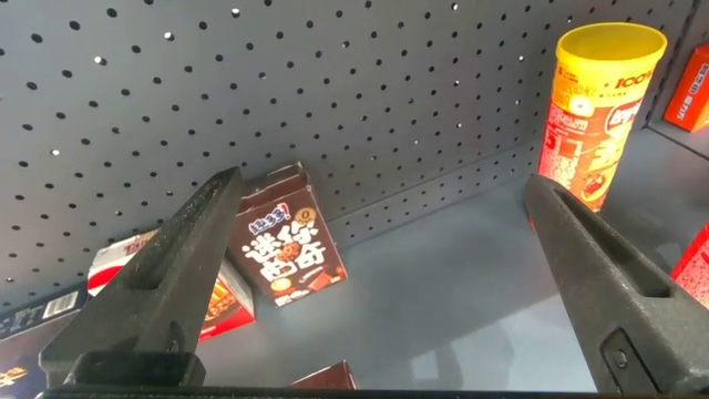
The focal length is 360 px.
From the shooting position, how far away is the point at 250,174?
35.8 centimetres

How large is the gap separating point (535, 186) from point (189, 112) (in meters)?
0.28

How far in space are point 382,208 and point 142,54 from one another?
0.28m

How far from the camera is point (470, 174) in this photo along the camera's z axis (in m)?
0.45

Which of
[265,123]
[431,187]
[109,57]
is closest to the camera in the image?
[109,57]

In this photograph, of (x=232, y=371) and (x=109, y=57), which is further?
(x=232, y=371)

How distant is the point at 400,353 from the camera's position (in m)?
0.35

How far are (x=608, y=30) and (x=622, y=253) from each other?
11.30 inches

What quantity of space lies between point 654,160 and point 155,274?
0.57 metres

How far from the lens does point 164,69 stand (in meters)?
0.27

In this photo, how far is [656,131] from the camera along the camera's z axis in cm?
49.2

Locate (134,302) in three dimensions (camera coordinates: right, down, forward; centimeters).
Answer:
(-4.4, 1.9, 7.2)

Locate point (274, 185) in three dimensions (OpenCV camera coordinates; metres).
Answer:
(-0.072, -0.018, 0.329)

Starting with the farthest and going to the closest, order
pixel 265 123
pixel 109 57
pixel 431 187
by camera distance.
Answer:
pixel 431 187
pixel 265 123
pixel 109 57

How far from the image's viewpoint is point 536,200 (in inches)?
4.50

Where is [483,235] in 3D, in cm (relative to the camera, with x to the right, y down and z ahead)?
(15.3, 3.5, 42.9)

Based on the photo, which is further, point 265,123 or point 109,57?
point 265,123

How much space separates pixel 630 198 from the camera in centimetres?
42.3

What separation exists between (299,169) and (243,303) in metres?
0.16

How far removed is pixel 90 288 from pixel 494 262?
39.3 centimetres

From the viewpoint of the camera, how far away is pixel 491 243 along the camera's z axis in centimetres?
41.9

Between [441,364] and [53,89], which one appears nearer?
[53,89]

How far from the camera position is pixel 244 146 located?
33.7 centimetres
